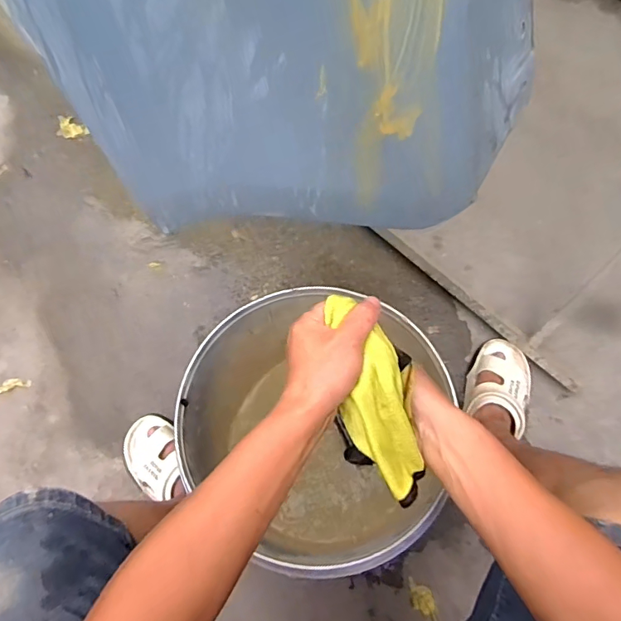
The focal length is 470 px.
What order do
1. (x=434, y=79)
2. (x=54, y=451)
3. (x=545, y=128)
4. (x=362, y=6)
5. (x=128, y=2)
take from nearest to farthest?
(x=362, y=6), (x=434, y=79), (x=128, y=2), (x=54, y=451), (x=545, y=128)

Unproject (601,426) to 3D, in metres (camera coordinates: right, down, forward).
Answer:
(0.515, 0.206, 0.838)

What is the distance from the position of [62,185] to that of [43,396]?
48.3 centimetres

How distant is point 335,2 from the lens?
0.292 metres

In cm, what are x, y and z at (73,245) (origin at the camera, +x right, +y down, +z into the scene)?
(-50.5, -13.8, 101.3)

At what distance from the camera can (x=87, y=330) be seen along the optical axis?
36.48 inches

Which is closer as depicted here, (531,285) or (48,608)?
(48,608)

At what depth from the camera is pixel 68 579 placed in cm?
36.8

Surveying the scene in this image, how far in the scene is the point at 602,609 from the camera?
0.313 meters

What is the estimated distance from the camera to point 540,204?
3.388 ft

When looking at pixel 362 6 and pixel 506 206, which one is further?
pixel 506 206

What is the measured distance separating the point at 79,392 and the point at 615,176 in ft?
3.870

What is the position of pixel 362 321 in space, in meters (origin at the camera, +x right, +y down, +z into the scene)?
(0.043, 0.009, 0.392)

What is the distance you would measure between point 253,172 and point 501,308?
2.245 ft

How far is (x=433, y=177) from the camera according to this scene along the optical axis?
0.381m

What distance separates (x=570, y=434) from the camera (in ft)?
2.681

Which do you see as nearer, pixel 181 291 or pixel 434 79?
pixel 434 79

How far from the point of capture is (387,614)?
73.2 centimetres

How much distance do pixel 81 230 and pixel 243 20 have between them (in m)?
0.828

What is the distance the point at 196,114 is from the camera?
0.419m

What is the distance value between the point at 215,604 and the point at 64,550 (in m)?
0.140

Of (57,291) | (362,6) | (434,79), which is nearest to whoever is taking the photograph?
(362,6)

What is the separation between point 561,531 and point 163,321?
2.502 feet
